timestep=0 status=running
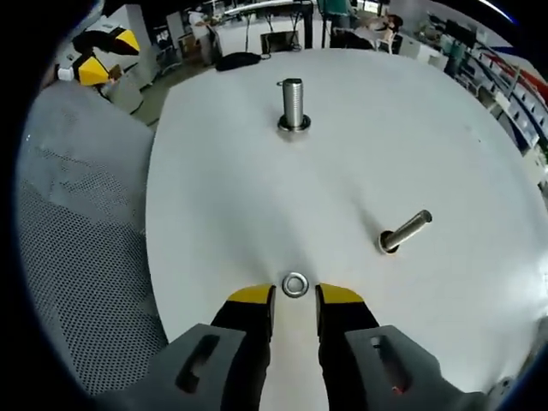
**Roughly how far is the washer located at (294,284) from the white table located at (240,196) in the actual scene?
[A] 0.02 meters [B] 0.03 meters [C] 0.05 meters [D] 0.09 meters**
[D] 0.09 meters

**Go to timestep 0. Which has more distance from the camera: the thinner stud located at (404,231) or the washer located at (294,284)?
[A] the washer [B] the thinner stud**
[A] the washer

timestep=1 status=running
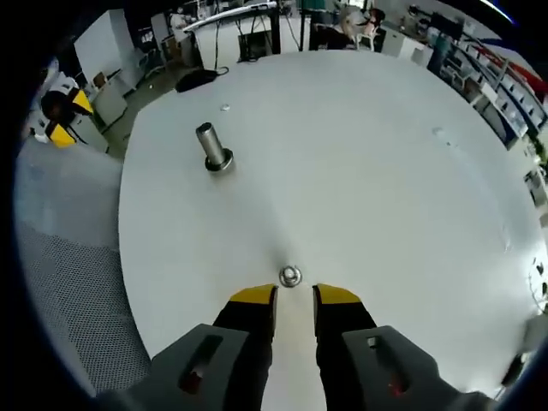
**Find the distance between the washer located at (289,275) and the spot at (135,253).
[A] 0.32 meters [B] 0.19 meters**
[B] 0.19 meters

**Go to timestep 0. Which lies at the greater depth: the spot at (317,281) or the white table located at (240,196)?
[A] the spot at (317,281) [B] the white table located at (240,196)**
[B] the white table located at (240,196)

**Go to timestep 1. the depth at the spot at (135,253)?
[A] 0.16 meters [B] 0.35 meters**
[A] 0.16 meters

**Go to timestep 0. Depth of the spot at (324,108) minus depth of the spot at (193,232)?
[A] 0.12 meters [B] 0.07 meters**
[B] 0.07 meters

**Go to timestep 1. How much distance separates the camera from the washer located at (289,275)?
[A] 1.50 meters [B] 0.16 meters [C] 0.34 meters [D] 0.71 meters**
[B] 0.16 meters

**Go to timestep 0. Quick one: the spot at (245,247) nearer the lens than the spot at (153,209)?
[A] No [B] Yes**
[B] Yes

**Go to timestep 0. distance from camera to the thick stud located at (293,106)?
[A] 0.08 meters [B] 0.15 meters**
[B] 0.15 meters

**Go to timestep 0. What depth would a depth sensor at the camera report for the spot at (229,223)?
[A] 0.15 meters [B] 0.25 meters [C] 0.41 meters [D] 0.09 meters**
[A] 0.15 meters

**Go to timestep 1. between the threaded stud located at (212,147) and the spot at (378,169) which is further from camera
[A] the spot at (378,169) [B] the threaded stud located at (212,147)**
[A] the spot at (378,169)

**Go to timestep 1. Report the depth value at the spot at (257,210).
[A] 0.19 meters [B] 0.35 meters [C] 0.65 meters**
[A] 0.19 meters

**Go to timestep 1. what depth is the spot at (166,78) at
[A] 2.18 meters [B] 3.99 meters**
[A] 2.18 meters

